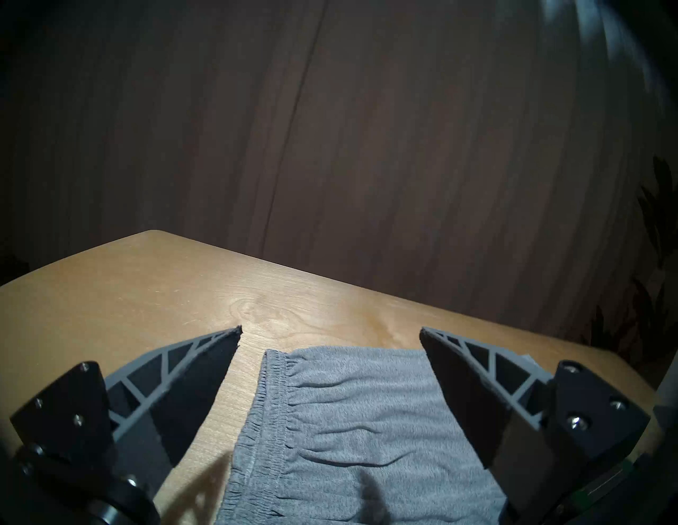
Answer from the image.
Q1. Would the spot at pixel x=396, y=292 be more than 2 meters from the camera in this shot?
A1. no

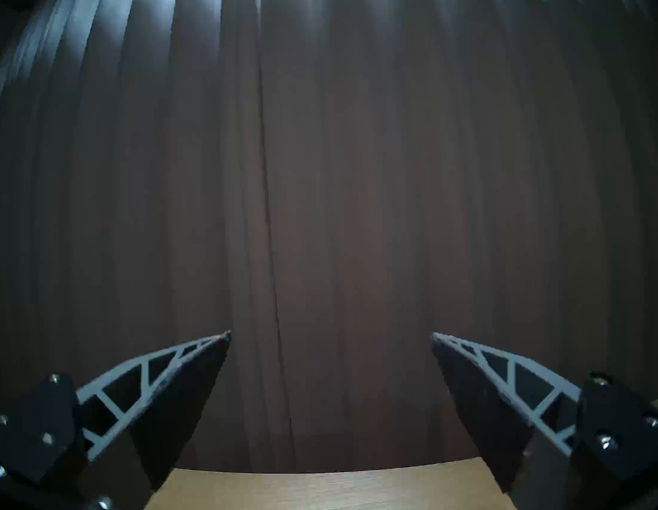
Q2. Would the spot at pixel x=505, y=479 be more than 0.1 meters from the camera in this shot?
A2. no

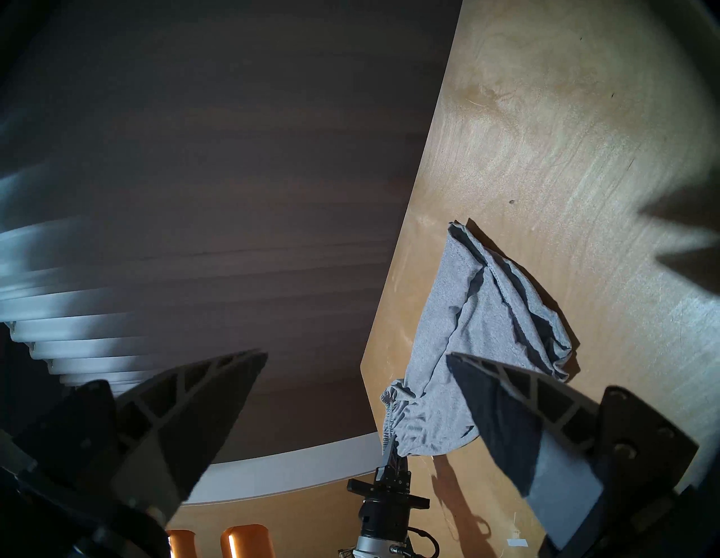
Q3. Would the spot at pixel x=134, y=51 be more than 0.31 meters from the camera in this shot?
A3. yes

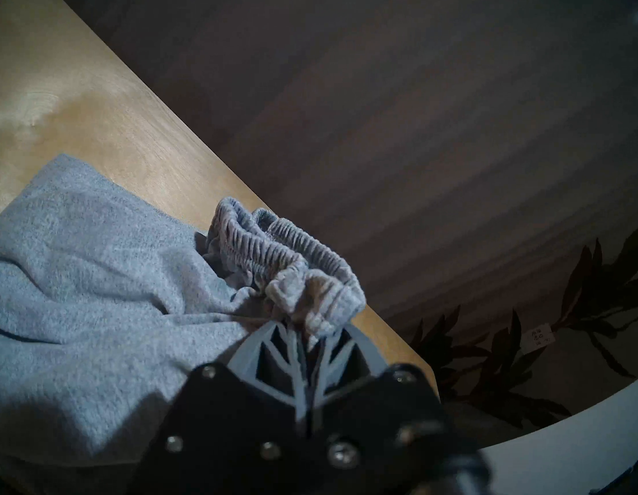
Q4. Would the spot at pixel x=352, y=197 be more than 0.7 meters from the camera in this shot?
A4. yes

